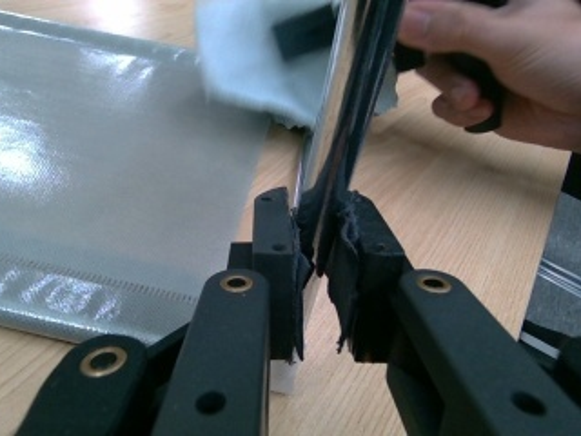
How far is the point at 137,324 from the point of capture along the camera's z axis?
0.14 m

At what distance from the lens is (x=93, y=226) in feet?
0.57

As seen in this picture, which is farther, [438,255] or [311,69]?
[311,69]

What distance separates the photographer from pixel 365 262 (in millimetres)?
78

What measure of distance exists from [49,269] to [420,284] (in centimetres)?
14.6

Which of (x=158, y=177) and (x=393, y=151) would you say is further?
(x=393, y=151)

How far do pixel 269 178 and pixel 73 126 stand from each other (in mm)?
122

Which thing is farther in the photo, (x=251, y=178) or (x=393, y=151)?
(x=393, y=151)

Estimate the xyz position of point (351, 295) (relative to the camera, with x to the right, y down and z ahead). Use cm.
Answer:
(1.3, 1.6, 8.3)

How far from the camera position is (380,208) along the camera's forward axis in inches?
8.85

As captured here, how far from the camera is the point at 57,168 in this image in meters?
0.20

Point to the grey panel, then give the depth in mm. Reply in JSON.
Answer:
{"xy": [51, 153], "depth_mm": 207}

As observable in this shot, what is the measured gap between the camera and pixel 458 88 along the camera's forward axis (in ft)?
0.77

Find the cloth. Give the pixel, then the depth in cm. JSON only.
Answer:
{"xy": [249, 55], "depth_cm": 24.0}

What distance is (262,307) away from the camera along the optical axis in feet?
0.22

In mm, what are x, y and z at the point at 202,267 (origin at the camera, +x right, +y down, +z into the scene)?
(-39, 22, 170)

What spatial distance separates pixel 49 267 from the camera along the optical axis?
0.15 metres

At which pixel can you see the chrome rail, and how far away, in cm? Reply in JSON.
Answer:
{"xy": [340, 137], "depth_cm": 8.6}

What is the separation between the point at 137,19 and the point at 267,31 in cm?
21.1

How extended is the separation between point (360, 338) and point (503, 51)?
0.18 meters
